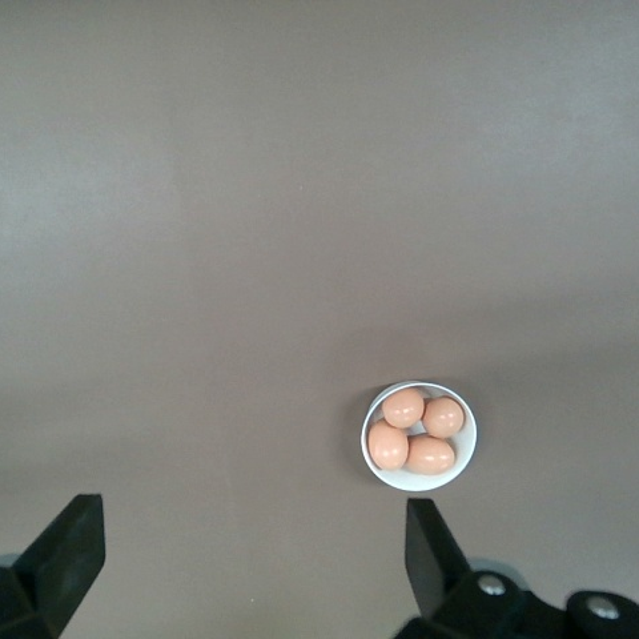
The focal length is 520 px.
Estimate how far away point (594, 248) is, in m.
0.535
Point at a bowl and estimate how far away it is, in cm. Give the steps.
Position in the image: (463, 442)
Opposite edges: (361, 436), (475, 436)
Size in the image = 475 - 361 = 114 px
Real size ≈ 11.7 cm
Distance = focal length × real size / size in the image = 520 × 11.7 / 114 = 53.4 cm
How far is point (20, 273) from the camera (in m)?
0.546
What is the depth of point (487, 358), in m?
0.556
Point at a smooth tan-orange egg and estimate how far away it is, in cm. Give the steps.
Position in the image: (401, 406)
Opposite edges: (384, 418), (424, 399)
Size in the image = √((424 - 384)² + (418 - 399)²) = 44 px
Real size ≈ 4.5 cm
Distance = focal length × real size / size in the image = 520 × 4.5 / 44 = 53.2 cm
